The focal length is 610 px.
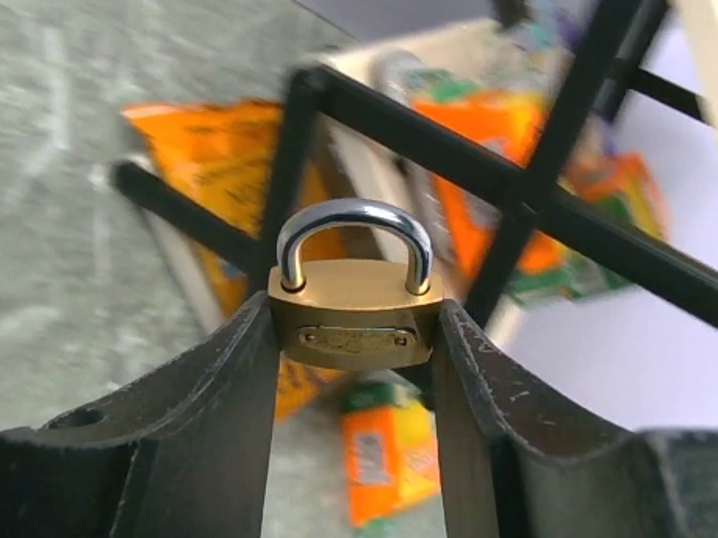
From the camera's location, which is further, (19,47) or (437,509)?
(437,509)

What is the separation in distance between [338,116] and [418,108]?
0.053 metres

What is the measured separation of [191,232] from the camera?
47.5cm

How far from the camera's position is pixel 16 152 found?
0.439 m

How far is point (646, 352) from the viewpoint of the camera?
0.814 m

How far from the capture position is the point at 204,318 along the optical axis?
1.727 feet

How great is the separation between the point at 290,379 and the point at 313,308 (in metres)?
0.401

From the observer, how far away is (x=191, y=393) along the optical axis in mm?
88

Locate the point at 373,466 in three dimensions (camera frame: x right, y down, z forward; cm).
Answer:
(1.4, 19.8, 62.5)

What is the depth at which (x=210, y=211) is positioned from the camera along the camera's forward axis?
1.547 feet

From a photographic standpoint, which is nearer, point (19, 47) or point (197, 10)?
point (19, 47)

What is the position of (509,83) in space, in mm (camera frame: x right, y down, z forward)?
(105, -130, 419)

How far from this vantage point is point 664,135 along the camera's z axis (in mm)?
814

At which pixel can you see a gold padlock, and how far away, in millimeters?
(354,324), 131 millimeters

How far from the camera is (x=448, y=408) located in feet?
0.338

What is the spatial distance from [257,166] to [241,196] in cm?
3.8

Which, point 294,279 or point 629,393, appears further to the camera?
point 629,393

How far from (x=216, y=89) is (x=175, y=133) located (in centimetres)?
13.6
